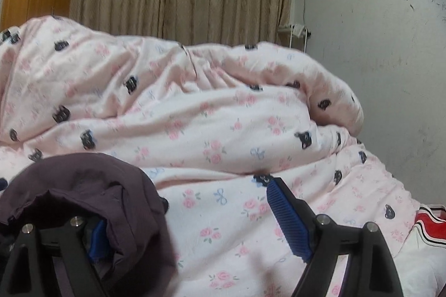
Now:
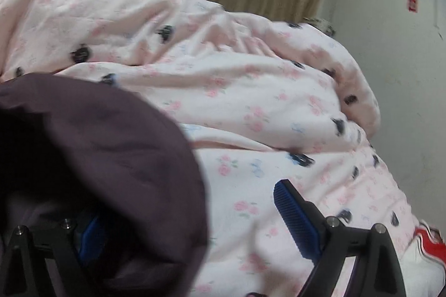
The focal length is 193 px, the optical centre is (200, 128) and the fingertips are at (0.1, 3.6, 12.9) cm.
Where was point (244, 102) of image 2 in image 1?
[202, 138]
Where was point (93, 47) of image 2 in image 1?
[70, 107]
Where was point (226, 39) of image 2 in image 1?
[189, 76]
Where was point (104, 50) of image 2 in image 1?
[81, 109]
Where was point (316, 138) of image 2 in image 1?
[279, 157]
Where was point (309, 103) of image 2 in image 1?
[268, 125]
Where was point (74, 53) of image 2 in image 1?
[55, 115]
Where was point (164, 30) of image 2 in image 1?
[129, 81]
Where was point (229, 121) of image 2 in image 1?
[190, 158]
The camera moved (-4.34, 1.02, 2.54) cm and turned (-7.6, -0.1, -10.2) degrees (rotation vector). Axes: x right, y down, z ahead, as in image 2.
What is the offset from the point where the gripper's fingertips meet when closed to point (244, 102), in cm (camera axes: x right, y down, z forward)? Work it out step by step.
In image 1: (202, 138)
Lens distortion: small
With the camera's turn undone = (202, 138) rotated by (7.6, 0.1, 10.2) degrees = (203, 113)
Shift in x = 203 − 244 = -41 px
Pixels from centre = 203 − 200 = 3 px
Depth = (focal length × move right − pixels from centre × move ahead) / shift = (193 × (-4.34) − 3 × 2.54) / (-41) = (-837.62 − 7.62) / (-41) = -845.24 / (-41) = 20.6 cm
Right of the camera ≈ 4.9 cm
Down from the camera ≈ -2.9 cm
Offset = (right, down, depth) − fingertips = (4.9, -2.9, 20.6) − (0.1, 3.6, 12.9) = (4.8, -6.5, 7.7) cm
Between the fingers? no
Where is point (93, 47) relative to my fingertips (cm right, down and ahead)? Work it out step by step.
In image 1: (70, 107)
Lens distortion: too large to triangulate
Depth by eye ≈ 21.4 cm
Right of the camera ≈ -14.3 cm
Down from the camera ≈ -10.9 cm
Offset = (right, down, depth) − fingertips = (-14.3, -10.9, 21.4) − (0.1, 3.6, 12.9) = (-14.4, -14.5, 8.5) cm
Between the fingers? no
